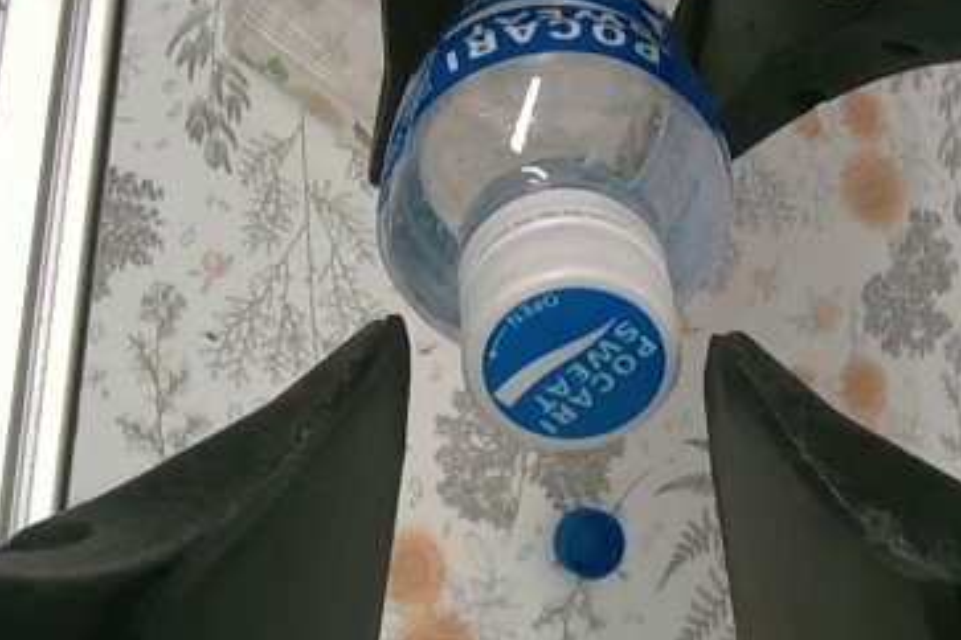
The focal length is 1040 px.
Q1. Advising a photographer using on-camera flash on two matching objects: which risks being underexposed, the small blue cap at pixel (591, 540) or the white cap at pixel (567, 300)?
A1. the small blue cap

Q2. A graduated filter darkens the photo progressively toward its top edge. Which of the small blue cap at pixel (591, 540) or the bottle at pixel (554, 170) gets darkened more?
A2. the bottle

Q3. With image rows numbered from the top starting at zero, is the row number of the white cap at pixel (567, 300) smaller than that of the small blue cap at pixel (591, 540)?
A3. yes

